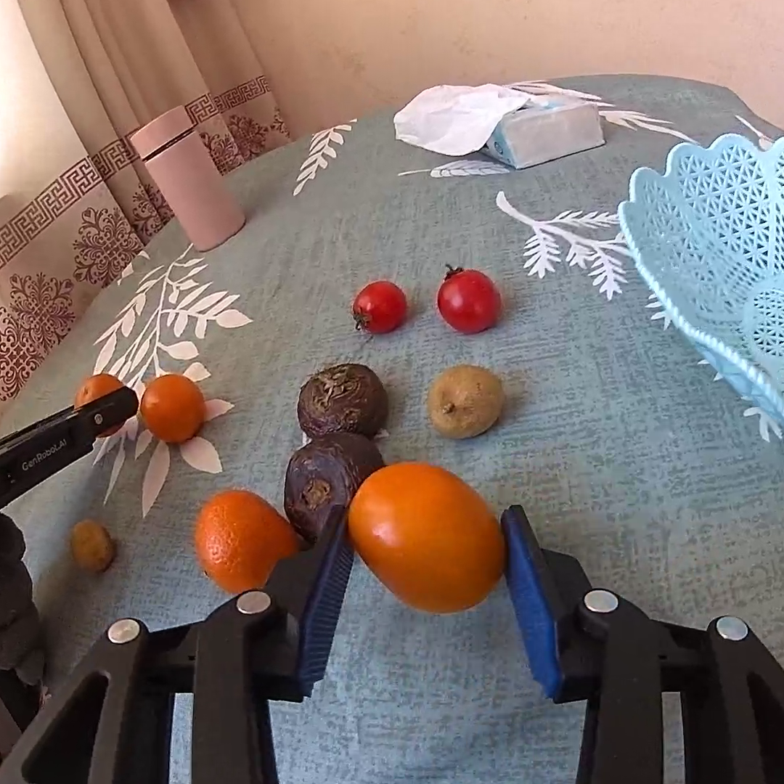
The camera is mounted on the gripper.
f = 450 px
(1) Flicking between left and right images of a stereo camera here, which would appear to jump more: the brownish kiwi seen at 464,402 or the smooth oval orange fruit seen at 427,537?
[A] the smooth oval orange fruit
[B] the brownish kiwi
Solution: [A] the smooth oval orange fruit
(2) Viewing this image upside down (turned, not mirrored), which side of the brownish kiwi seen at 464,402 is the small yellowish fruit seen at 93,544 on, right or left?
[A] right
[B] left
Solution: [A] right
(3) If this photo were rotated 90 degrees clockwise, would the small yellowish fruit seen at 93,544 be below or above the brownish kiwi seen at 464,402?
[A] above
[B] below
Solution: [A] above
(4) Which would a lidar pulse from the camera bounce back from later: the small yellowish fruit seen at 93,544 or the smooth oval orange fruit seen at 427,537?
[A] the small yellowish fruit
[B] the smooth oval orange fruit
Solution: [A] the small yellowish fruit
